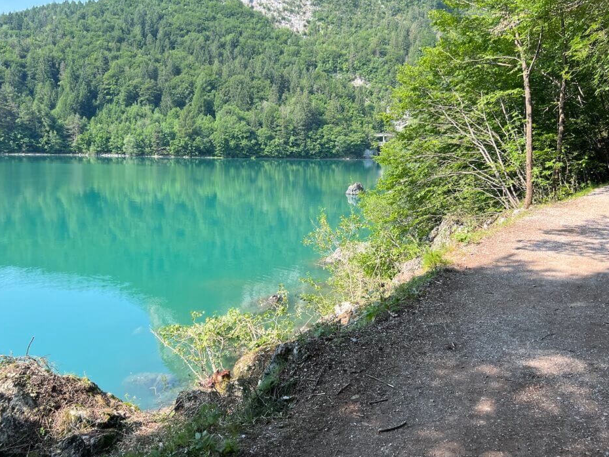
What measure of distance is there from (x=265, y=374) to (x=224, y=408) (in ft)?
2.23

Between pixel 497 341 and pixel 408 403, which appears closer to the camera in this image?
pixel 408 403

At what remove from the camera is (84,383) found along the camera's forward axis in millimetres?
7904

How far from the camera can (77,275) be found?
84.4 feet

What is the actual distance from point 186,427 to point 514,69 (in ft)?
38.0

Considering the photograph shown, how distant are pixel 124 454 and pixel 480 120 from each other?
13.2m

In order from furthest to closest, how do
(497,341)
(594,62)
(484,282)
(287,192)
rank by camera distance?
(287,192), (594,62), (484,282), (497,341)

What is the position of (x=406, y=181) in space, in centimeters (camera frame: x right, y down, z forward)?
(336, -153, 1514)

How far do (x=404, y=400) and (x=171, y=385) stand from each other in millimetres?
11479

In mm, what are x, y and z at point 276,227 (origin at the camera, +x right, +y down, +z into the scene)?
(-2406, -34, 39329)

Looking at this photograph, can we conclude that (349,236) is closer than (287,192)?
Yes

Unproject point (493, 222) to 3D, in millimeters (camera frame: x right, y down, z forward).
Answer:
(4927, -144, 11958)

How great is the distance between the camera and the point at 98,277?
2550 centimetres

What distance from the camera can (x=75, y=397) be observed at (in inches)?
299

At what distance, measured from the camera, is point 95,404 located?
7.64m

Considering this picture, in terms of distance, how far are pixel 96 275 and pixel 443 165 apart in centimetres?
2052

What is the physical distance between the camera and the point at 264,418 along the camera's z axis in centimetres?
431

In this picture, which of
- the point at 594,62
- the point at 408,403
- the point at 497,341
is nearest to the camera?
the point at 408,403

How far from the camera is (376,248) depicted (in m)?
14.9

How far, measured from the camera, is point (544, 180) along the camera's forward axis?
44.0ft

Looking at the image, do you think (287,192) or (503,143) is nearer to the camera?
(503,143)

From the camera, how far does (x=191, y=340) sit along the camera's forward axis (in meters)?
14.9

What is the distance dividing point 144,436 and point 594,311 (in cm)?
625
